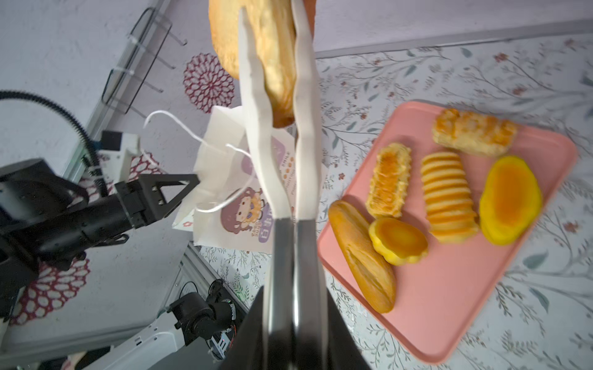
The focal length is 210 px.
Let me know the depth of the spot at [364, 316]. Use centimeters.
38.4 centimetres.
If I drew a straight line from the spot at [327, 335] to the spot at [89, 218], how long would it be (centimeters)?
35.4 centimetres.
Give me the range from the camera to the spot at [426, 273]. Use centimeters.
34.9 centimetres.
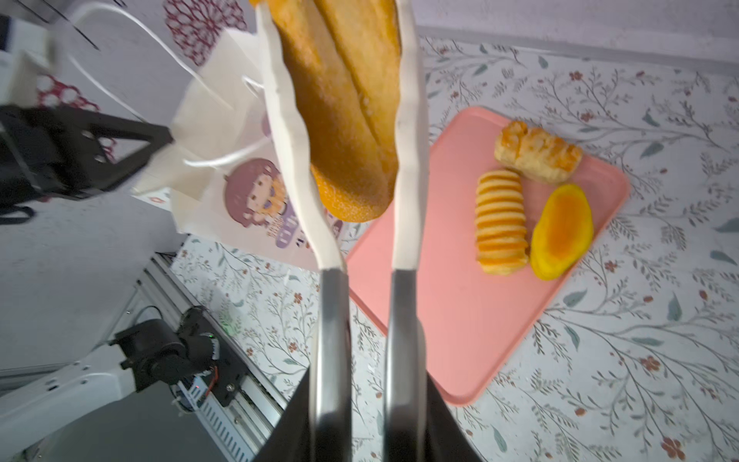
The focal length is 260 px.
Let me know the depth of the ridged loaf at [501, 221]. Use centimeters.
35.6 centimetres.
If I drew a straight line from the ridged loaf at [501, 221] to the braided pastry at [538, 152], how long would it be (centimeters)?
10.6 centimetres.
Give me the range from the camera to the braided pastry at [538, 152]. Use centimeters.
36.2 centimetres.
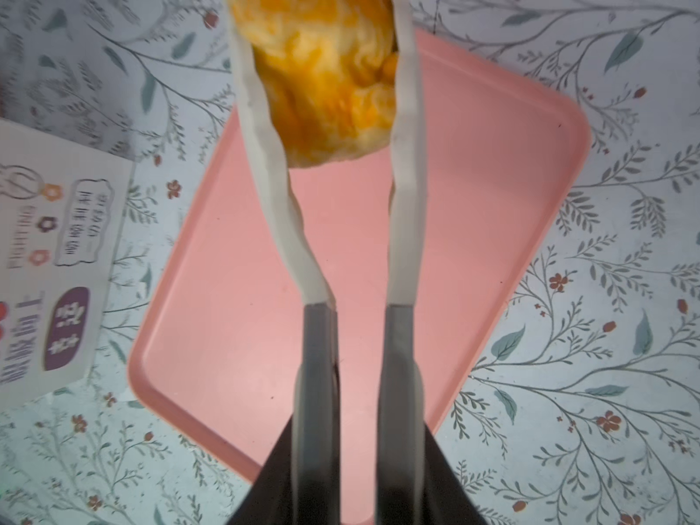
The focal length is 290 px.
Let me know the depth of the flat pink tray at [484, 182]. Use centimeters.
22.7 centimetres.
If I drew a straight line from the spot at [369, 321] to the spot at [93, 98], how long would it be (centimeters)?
34.1 centimetres.
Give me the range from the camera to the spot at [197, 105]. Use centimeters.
27.5 centimetres.
